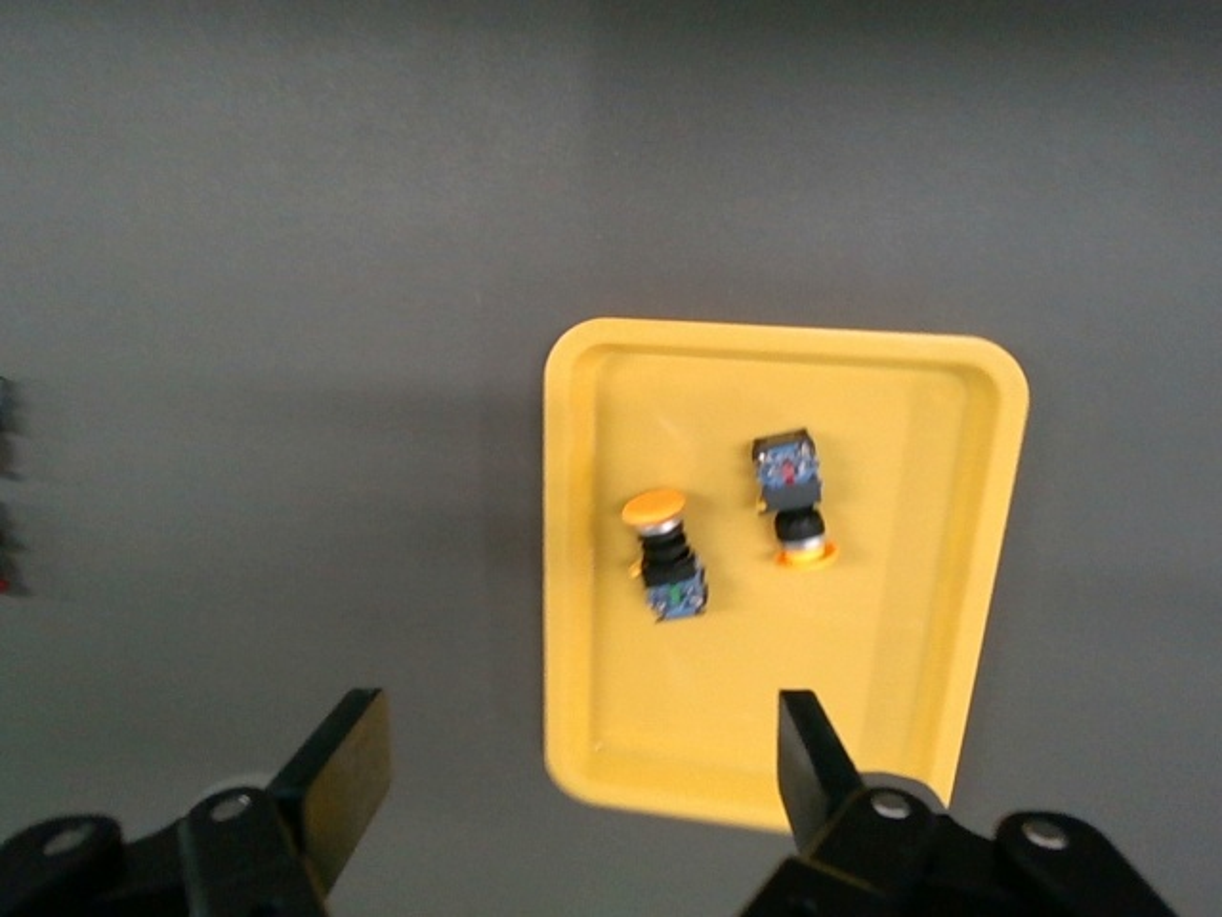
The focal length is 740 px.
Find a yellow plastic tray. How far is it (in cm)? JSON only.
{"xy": [659, 721], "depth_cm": 51.7}
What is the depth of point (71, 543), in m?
0.561
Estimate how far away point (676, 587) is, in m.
0.450
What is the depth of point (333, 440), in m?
0.500
